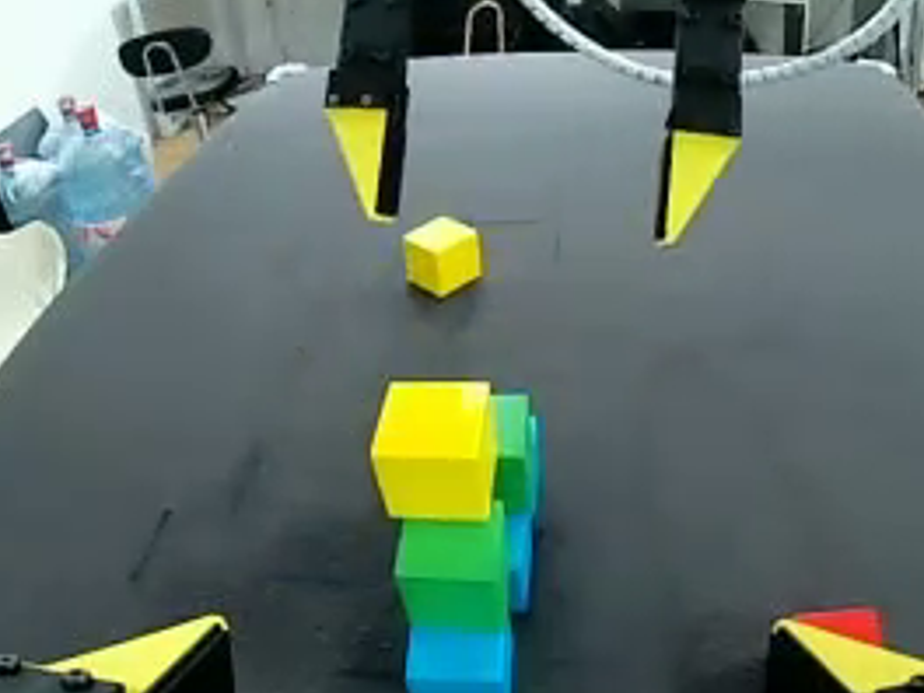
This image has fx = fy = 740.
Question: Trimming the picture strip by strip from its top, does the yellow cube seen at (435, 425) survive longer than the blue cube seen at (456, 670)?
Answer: no

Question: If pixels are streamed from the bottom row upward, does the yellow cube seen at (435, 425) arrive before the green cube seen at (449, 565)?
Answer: no

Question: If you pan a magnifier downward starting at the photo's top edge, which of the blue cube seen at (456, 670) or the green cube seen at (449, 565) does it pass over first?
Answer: the green cube

